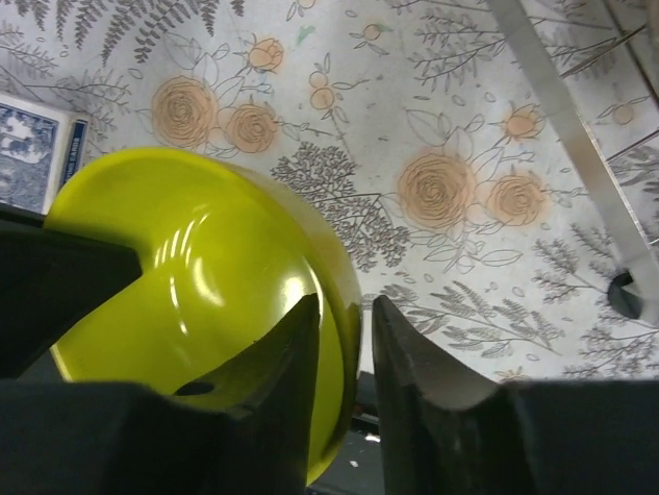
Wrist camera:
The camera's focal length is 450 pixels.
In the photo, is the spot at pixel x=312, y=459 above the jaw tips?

No.

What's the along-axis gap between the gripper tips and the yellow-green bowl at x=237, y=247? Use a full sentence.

Counting only the direction the gripper points, the yellow-green bowl at x=237, y=247 is ahead of the jaw tips by 1.1 inches.

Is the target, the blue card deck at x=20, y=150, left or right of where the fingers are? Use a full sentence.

To bring the tool in line with the blue card deck at x=20, y=150, nudge it left.

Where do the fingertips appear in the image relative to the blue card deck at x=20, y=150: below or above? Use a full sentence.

The fingertips appear below the blue card deck at x=20, y=150 in the image.

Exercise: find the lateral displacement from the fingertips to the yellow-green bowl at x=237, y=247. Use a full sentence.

The side-to-side move that centers the gripper on the yellow-green bowl at x=237, y=247 is 1.6 inches to the left.

